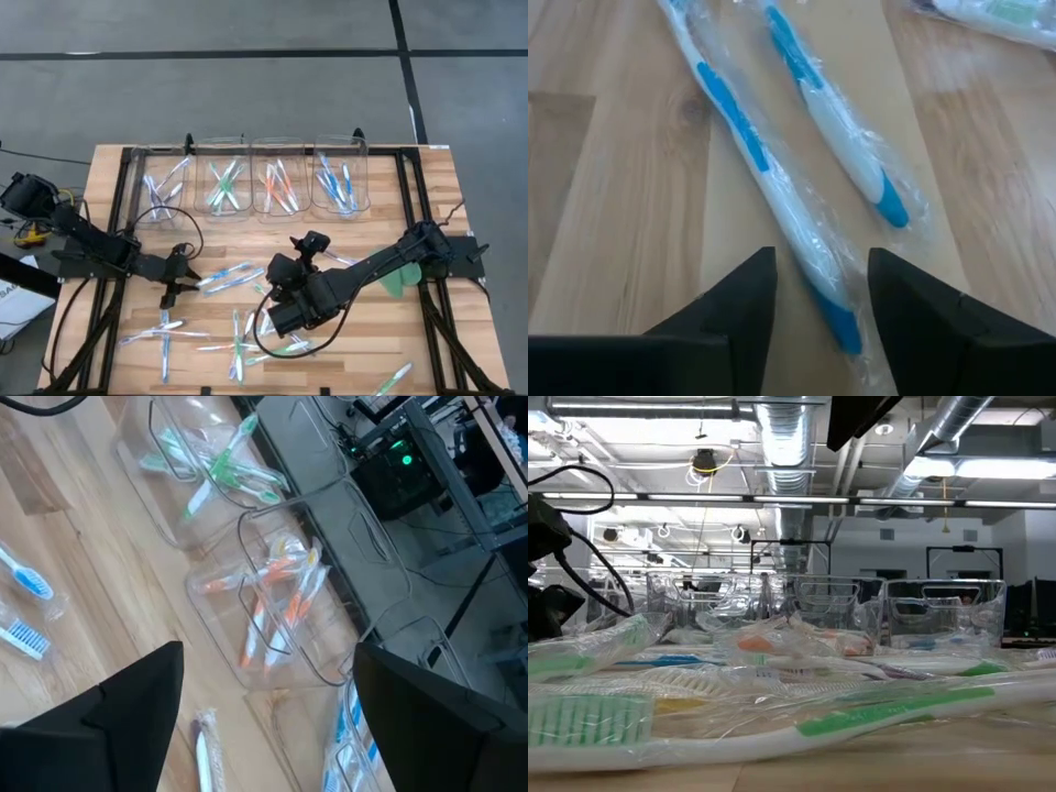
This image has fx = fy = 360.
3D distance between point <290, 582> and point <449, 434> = 10.0 ft
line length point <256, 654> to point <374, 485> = 9.1 ft
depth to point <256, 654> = 1.3 ft
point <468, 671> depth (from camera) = 9.7 ft
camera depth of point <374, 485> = 9.4 ft
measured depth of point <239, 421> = 1.8 ft
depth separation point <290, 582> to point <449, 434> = 8.0 ft
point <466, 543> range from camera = 10.1 ft
